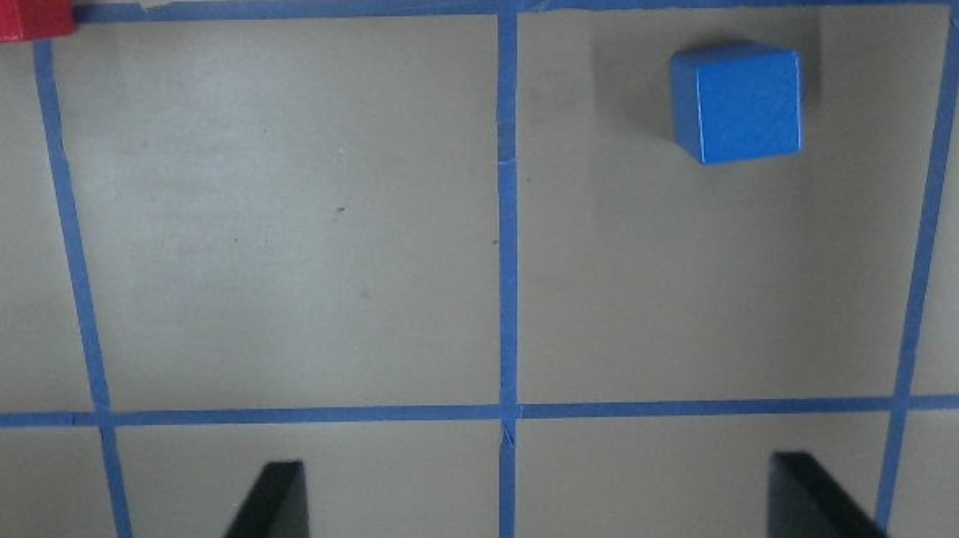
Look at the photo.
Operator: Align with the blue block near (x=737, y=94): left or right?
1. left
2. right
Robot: 2
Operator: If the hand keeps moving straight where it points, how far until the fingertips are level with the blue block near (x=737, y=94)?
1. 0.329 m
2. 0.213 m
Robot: 2
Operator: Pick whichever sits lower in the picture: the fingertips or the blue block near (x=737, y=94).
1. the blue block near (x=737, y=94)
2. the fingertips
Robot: 2
